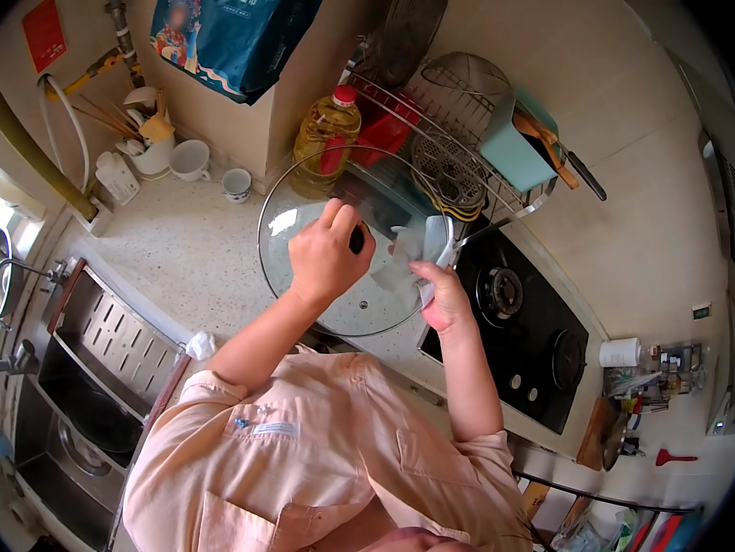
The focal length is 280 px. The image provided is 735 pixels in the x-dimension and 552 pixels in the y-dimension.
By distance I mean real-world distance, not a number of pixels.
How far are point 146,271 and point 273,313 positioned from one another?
0.37 m

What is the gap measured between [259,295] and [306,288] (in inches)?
10.45

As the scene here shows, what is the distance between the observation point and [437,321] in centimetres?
34.9

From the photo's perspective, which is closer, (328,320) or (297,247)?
(297,247)

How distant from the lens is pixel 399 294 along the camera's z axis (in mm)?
358

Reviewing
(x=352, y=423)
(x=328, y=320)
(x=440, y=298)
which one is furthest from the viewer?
(x=328, y=320)

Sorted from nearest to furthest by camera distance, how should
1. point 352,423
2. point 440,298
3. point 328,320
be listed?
1. point 352,423
2. point 440,298
3. point 328,320

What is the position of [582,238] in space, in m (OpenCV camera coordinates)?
(0.741, -0.131, 0.752)

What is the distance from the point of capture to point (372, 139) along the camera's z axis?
1.794ft

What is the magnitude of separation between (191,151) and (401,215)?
541 mm

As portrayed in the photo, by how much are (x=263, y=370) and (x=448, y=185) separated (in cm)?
52.3

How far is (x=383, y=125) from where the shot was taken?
0.55 m

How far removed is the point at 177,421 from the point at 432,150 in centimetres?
68.2

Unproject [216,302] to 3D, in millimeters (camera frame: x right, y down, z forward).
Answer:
(-293, 51, 494)

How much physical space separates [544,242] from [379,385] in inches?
31.79

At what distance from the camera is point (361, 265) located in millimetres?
310

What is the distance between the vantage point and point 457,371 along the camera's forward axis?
0.34m

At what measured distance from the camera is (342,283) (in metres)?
0.30

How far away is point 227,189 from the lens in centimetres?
49.6

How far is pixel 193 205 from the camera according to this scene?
0.51m

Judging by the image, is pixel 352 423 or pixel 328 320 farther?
pixel 328 320

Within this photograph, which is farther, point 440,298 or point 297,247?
point 440,298

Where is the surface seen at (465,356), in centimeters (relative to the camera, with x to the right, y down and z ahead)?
(12.6, 10.2, 33.5)
